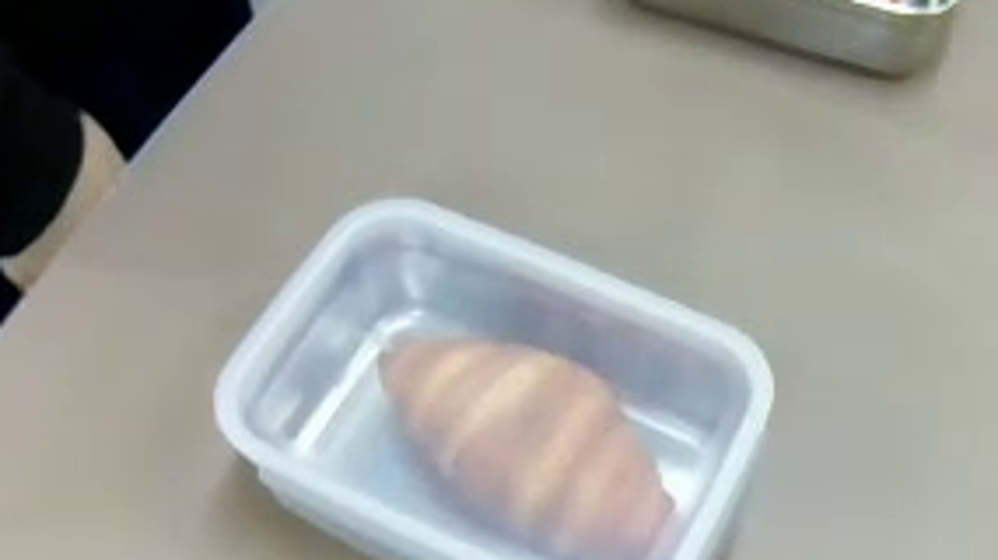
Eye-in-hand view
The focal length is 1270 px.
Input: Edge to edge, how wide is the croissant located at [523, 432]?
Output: Roughly 7.0 centimeters.
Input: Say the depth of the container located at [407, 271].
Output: Roughly 53.2 centimeters.
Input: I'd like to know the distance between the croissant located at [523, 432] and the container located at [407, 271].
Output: Roughly 10.6 centimeters.
